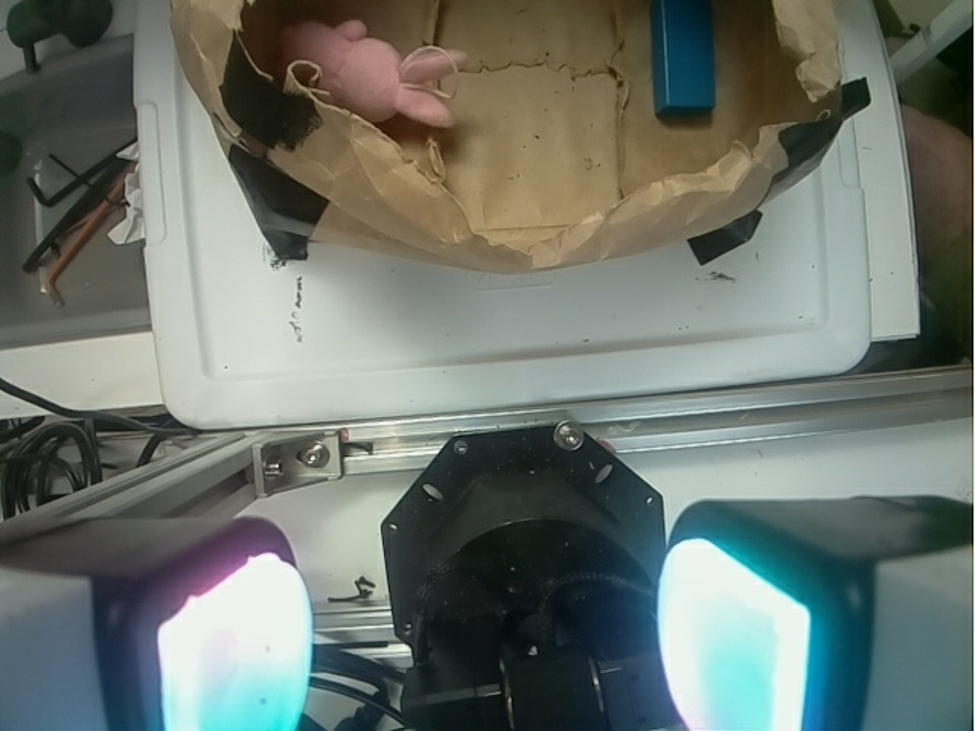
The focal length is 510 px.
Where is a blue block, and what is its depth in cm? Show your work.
Position in the image: (695, 57)
Edges: (653, 58), (713, 56)
Size in the image = sqrt((713 - 653)**2 + (58 - 56)**2) = 60 px
Real size ~ 3.2 cm
Distance from the camera = focal length * real size / size in the image = 510 * 3.2 / 60 = 27.2 cm
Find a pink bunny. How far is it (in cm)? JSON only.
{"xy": [367, 76], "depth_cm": 26.3}
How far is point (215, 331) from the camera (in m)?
0.304
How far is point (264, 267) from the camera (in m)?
0.301
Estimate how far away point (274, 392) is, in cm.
30.3
